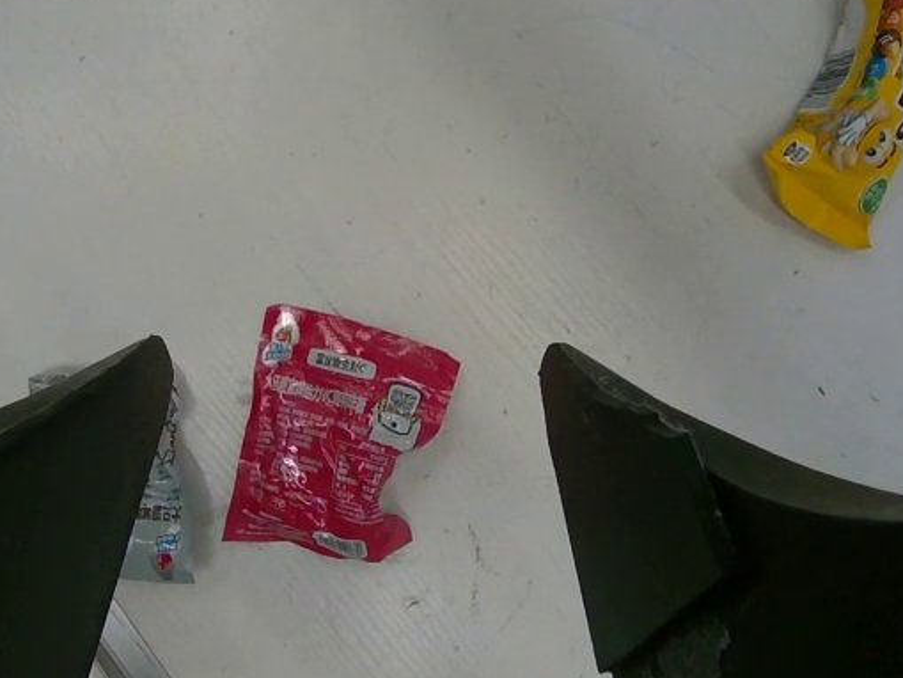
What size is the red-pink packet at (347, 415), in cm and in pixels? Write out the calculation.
True size: about 9.8 cm
Endpoints: (322, 555), (364, 326)
Apparent size = sqrt((364 - 322)^2 + (555 - 326)^2) = 233 px
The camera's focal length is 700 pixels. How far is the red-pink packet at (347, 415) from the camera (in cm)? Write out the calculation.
Depth = focal length * true size / apparent size = 700 * 9.8 / 233 = 29.4 cm
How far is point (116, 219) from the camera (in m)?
0.32
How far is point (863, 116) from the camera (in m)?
0.27
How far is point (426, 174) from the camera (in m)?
0.31
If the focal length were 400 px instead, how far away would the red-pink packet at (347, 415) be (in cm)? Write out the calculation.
Depth = focal length * true size / apparent size = 400 * 9.8 / 233 = 16.8 cm
